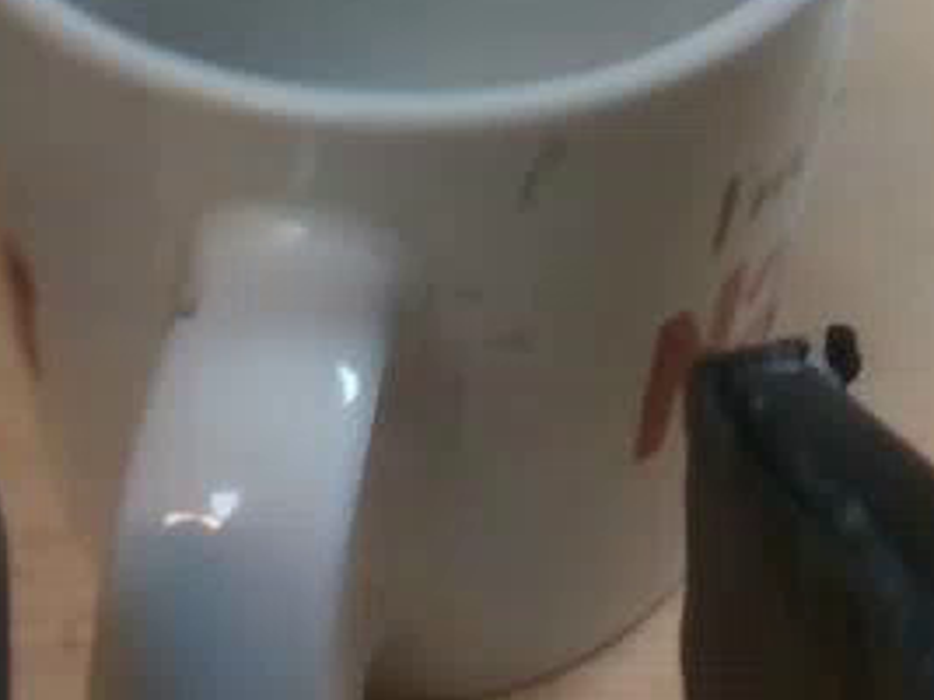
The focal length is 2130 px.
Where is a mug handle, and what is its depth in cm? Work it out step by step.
Pixel: (232, 624)
Endpoints: (116, 529), (356, 559)
Size in the image = √((356 − 116)² + (559 − 529)²) = 242 px
Real size ≈ 1.6 cm
Depth = focal length × real size ÷ size in the image = 2130 × 1.6 ÷ 242 = 14.1 cm
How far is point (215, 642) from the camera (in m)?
0.142
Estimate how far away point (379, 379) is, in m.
0.156
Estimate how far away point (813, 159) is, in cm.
26.8
